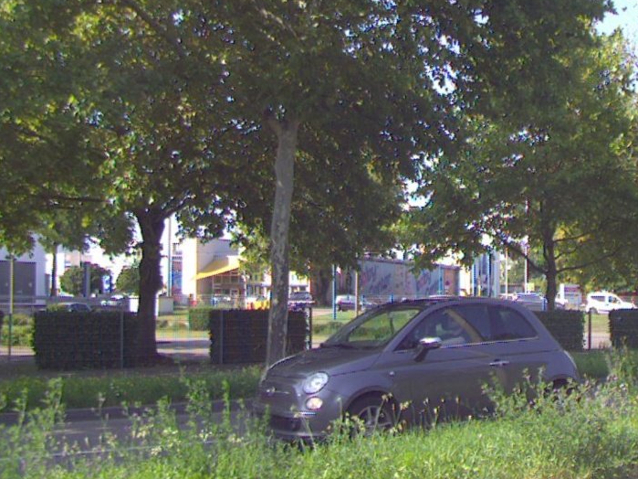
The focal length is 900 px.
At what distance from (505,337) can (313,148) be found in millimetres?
16986

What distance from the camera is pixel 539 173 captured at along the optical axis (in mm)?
28618

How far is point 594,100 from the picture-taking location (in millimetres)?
29198

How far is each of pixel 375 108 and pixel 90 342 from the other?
8.57m

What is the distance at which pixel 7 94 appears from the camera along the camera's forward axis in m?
13.4

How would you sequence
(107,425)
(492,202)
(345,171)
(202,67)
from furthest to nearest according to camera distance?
(492,202) → (345,171) → (202,67) → (107,425)

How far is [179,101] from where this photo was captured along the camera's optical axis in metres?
17.3

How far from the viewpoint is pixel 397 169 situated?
2147cm

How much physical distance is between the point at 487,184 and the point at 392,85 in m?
9.41

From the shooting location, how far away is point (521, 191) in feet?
98.5

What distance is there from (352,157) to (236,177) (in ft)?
14.5

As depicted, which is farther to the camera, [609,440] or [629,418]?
[629,418]

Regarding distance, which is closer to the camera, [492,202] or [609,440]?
[609,440]

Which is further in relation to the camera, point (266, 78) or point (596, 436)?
point (266, 78)

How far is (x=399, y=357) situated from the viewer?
851cm

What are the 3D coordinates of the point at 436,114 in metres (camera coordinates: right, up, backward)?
(2.67, 2.67, -20.11)

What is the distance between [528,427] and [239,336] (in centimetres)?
1774

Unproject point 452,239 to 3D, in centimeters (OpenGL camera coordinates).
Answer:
(470, 2, -3119)

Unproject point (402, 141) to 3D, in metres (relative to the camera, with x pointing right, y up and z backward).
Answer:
(1.99, 2.20, -20.93)

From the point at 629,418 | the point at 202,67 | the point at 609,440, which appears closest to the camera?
the point at 609,440

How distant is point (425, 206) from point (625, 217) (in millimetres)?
6767

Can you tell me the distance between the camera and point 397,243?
34.3 m

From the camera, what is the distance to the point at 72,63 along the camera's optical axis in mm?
13671
